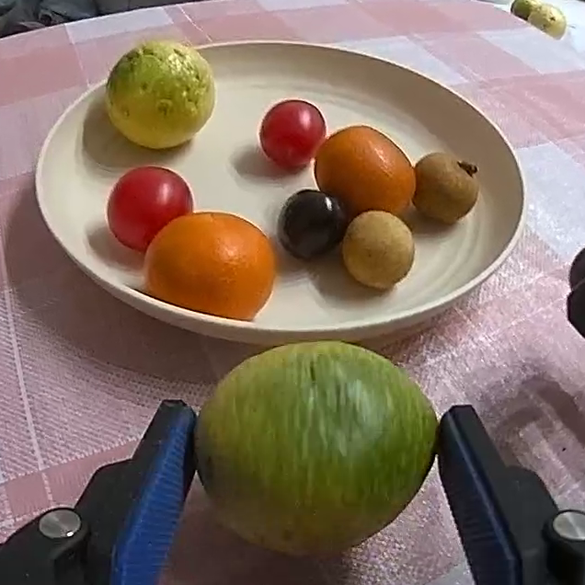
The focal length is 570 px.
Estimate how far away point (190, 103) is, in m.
0.228
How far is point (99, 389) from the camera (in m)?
0.166
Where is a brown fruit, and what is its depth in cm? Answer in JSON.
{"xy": [447, 190], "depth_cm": 21.4}
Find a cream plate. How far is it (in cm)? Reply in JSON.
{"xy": [227, 170], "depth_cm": 24.4}
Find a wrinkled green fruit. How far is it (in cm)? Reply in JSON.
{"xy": [314, 444], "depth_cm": 10.2}
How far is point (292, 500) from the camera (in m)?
0.100
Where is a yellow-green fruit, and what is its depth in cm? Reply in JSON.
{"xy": [160, 87], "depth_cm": 21.7}
